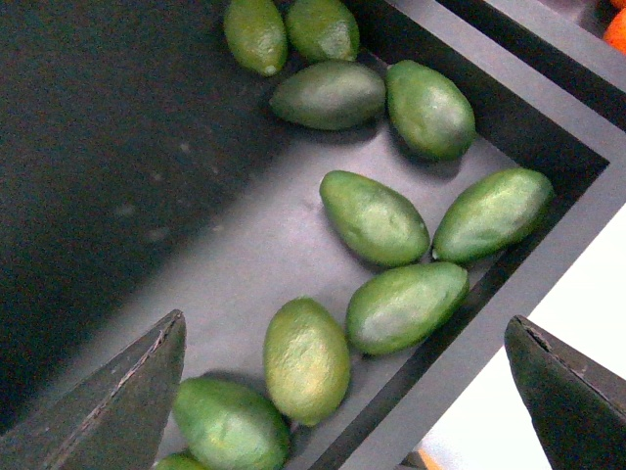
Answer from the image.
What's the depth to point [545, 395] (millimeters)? About 85 mm.
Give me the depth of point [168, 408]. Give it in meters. About 0.091 m.
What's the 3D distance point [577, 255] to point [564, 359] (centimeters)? About 21.3 cm.
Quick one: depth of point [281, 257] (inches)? About 13.5 in.
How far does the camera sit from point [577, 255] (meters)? About 0.254 m.
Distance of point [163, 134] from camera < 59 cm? Yes.
